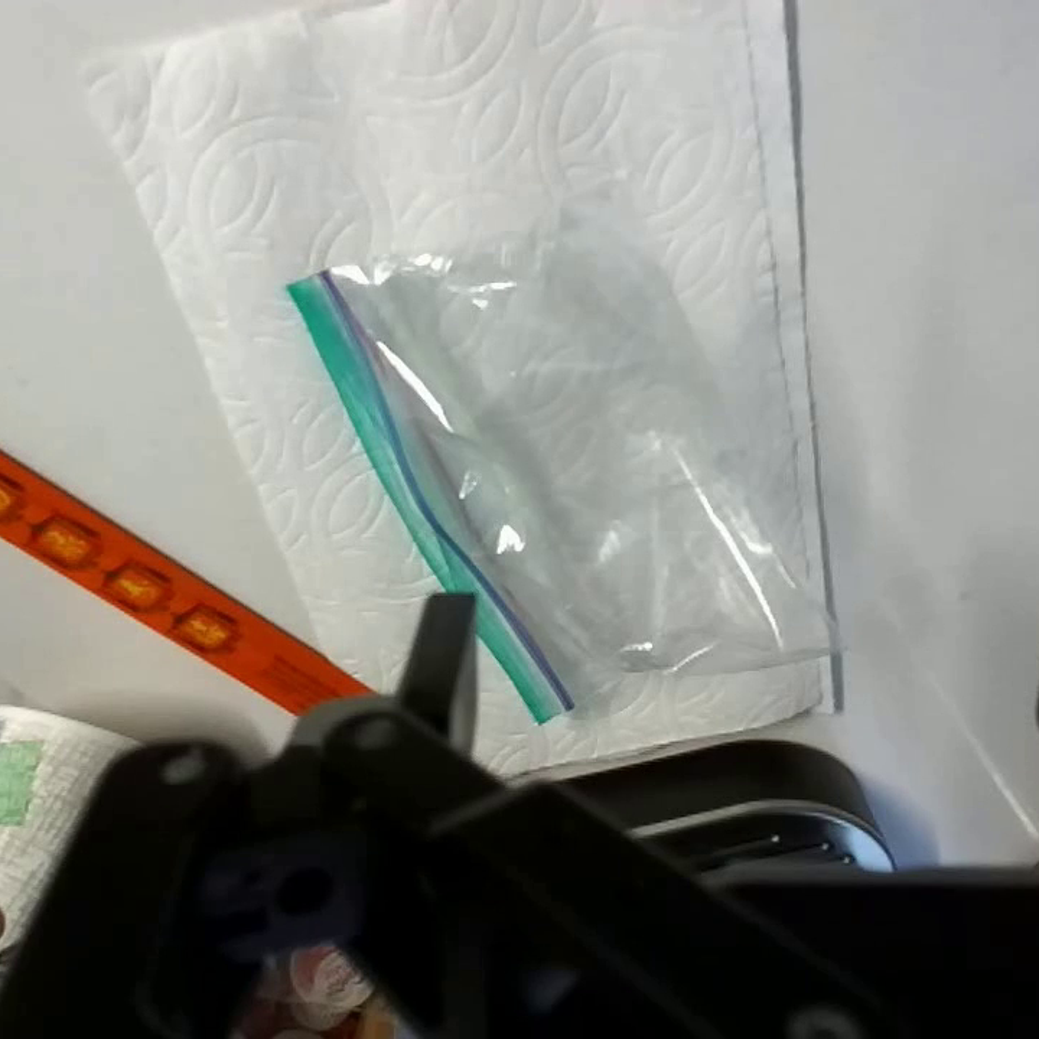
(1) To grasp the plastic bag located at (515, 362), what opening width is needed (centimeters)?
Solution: Just about 11.0 centimeters.
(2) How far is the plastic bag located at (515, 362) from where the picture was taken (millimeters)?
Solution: About 334 millimeters from the camera.
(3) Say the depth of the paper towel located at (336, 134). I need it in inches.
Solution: I'd estimate 11.6 inches.
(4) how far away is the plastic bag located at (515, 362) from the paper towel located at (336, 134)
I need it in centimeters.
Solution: Looks like 8.5 centimeters.
